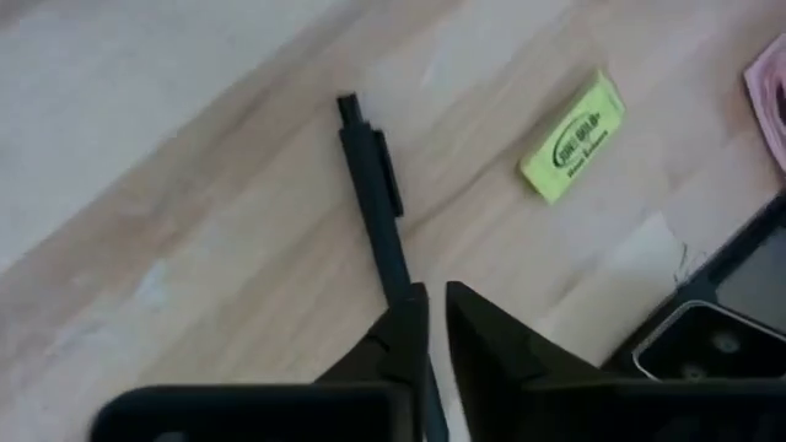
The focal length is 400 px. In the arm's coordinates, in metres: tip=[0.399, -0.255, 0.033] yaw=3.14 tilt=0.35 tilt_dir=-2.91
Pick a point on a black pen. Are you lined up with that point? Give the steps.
Black pen: at (373, 201)
Spot straight below the gripper: (399, 261)
Error right in the image ≈ -0.008 m
Error up in the image ≈ 0.021 m
Image right, in the arm's axes = (cos(yaw), sin(yaw)) = (cos(3.14), sin(3.14)) = (-1.000, 0.002)
Image up, in the arm's axes = (-sin(yaw), cos(yaw)) = (-0.002, -1.000)
Move = error right × image right + error up × image up = -0.008 × (-1.000, 0.002) + 0.021 × (-0.002, -1.000) = (0.008, -0.021) m
Goal = tip + move = (0.399, -0.255) + (0.008, -0.021) = (0.407, -0.276) m
Distance to move = √(0.008² + (-0.021)²) = 0.022 m
Lined up (within 0.02 m)? 0.022 ≥ 0.02, so no
